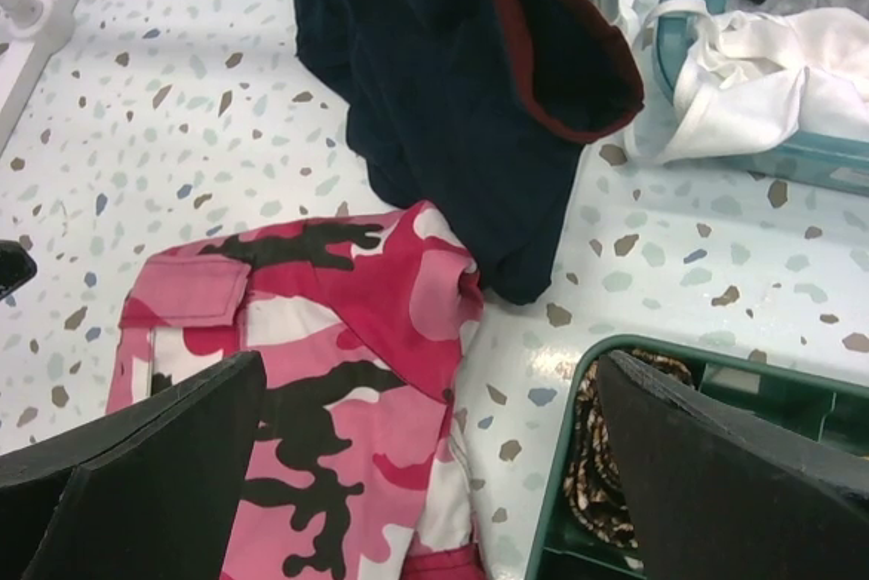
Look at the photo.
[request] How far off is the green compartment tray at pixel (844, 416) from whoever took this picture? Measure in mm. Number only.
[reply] 296
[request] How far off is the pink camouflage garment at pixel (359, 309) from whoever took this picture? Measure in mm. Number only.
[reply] 403
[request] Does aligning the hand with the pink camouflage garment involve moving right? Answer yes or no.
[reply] No
